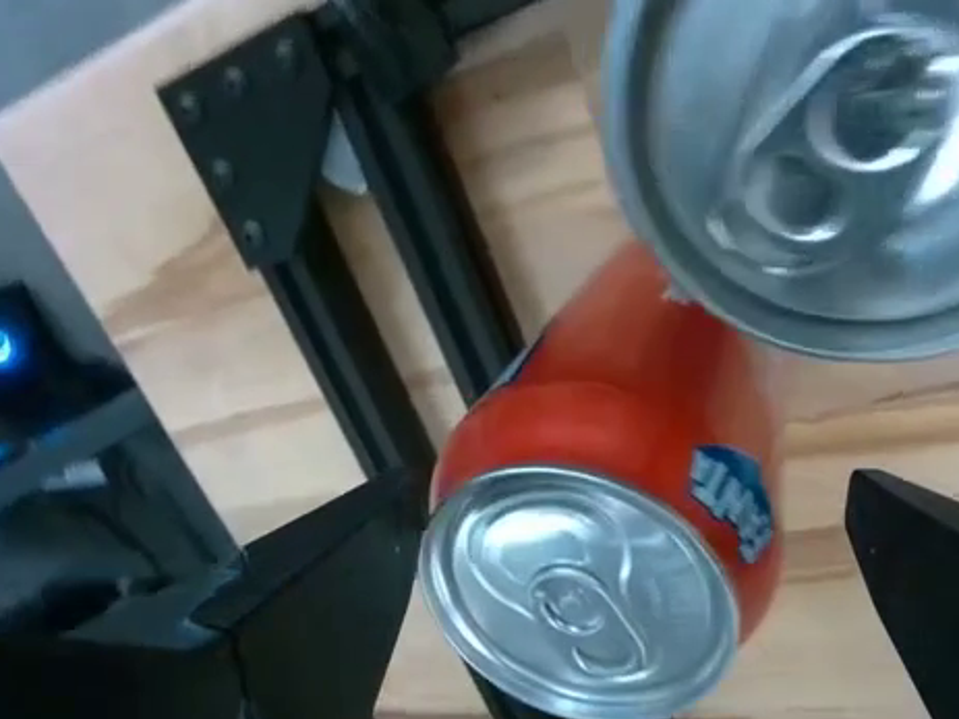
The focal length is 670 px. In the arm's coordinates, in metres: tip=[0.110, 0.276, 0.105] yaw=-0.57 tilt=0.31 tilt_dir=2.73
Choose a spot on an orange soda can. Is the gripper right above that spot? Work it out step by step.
Orange soda can: at (605, 531)
Going straight down, the gripper lands at: (639, 497)
Offset right in the image ≈ -0.002 m
Offset up in the image ≈ 0.000 m
Image right, in the arm's axes = (cos(yaw), sin(yaw)) = (cos(-0.57), sin(-0.57)) = (0.842, -0.540)
Image up, in the arm's axes = (-sin(yaw), cos(yaw)) = (0.540, 0.842)
Move = offset right · image right + offset up · image up = -0.002 · (0.842, -0.540) + 0.000 · (0.540, 0.842) = (-0.002, 0.001) m
Goal = tip + move = (0.110, 0.276) + (-0.002, 0.001) = (0.108, 0.277) m
Distance to move = √((-0.002)² + 0.001²) = 0.002 m
Lined up (within 0.02 m)? 0.002 < 0.02, so yes
